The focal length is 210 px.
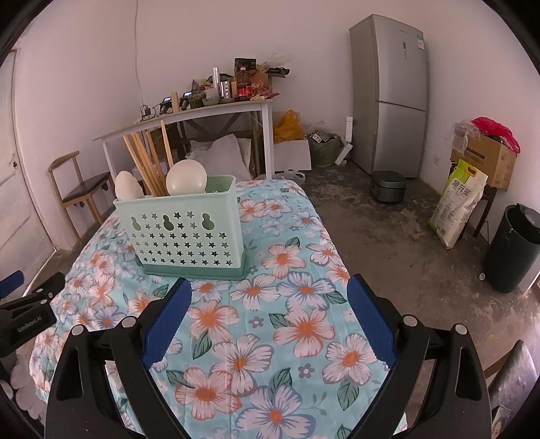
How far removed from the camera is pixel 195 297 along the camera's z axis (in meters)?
0.27

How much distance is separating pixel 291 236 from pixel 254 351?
8.11 inches

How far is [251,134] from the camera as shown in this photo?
171.3 centimetres

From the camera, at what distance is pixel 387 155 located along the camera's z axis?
1.62 meters

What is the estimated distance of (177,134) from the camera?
192.7 cm

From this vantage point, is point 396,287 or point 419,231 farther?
point 419,231

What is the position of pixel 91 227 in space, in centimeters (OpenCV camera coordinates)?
(-154.7, 4.0, 134.9)

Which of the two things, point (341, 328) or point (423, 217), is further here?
point (423, 217)

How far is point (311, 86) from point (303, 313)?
224.2cm

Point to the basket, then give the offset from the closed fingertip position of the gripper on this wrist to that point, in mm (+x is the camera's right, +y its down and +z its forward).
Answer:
(189, 232), offset (-103, -24, 130)

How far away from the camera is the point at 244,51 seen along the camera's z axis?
161.0 cm

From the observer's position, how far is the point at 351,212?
132.9cm

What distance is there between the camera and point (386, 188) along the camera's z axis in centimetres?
130.7

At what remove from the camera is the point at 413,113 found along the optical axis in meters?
1.36

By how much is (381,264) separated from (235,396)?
0.99 metres

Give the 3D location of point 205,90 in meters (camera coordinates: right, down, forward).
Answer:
(-0.432, -0.929, 1.198)

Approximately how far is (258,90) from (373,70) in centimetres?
106.7

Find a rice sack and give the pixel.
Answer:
[459, 202]

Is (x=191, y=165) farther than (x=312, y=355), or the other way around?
(x=191, y=165)

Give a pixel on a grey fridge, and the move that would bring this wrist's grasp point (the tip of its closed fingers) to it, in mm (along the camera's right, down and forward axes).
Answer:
[387, 94], offset (1034, -1139, 1179)
